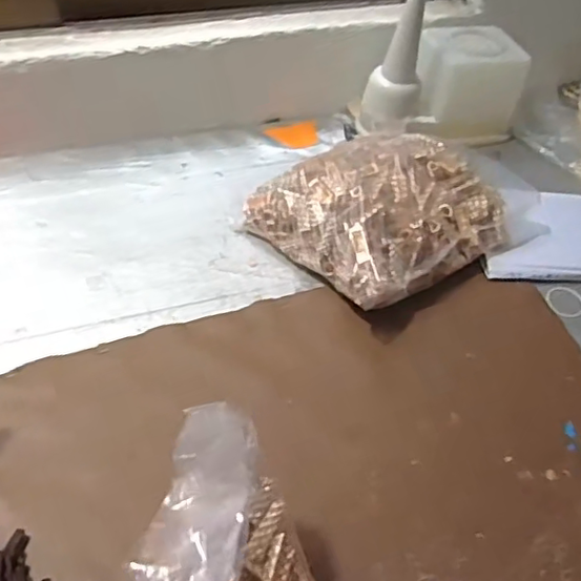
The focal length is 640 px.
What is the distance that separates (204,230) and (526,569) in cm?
45.5

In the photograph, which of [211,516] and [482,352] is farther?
[482,352]

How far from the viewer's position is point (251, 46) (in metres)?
0.82

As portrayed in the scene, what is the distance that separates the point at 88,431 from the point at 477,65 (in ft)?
2.09

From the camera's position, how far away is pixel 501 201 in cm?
69.4

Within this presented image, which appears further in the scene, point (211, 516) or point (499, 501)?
point (499, 501)

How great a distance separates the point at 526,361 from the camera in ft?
1.97

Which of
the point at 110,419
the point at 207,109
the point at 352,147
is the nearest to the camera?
the point at 110,419

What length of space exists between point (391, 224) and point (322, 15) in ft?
1.10

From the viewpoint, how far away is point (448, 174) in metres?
0.70

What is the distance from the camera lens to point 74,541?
449mm

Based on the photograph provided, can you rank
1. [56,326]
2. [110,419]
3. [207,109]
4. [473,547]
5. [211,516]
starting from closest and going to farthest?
[211,516], [473,547], [110,419], [56,326], [207,109]

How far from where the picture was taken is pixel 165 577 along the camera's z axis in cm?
30.7

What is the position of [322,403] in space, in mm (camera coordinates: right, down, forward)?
(27, 100, 548)

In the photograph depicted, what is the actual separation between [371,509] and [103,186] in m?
0.48

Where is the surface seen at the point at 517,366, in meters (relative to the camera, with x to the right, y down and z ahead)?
(0.214, 0.073, 0.594)

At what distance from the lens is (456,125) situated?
85.7 centimetres

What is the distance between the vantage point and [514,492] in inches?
19.65

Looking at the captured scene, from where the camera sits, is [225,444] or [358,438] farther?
[358,438]

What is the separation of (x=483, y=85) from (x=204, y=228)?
411mm

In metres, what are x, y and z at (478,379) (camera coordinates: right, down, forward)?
(0.172, 0.083, 0.576)

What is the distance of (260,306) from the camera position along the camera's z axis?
63.3 cm

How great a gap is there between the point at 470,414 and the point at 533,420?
0.06 m
